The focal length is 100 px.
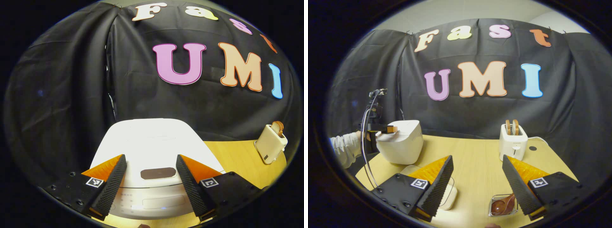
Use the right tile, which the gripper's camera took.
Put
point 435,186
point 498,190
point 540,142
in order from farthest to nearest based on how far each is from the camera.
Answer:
point 540,142 > point 498,190 > point 435,186

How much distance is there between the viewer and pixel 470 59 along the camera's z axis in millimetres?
697

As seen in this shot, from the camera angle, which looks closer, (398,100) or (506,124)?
(506,124)

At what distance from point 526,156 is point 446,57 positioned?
1019 millimetres

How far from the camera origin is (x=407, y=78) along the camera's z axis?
0.885 m

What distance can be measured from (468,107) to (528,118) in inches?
19.22

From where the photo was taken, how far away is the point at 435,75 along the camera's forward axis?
2.665 ft

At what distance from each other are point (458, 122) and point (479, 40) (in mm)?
828

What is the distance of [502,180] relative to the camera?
329mm

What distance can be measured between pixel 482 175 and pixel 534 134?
0.587 meters

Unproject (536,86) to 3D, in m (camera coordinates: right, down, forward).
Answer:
(0.564, -0.242, 0.578)

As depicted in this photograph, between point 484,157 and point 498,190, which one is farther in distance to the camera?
point 484,157

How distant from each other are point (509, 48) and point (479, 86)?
457mm

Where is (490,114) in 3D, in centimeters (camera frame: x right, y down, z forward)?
(23.4, -0.2, 75.9)

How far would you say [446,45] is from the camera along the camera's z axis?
717 mm

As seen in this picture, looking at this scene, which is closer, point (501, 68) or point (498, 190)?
point (498, 190)

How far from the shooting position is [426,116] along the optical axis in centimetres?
94.7

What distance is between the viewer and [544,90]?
55.7cm

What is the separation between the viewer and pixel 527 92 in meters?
0.619

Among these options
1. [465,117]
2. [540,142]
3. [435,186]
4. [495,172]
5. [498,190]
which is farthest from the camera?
[465,117]

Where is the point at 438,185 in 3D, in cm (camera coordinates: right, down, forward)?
(-2.7, 7.8, 7.6)

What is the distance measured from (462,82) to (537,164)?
0.807m

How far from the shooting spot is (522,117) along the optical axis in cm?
66.3
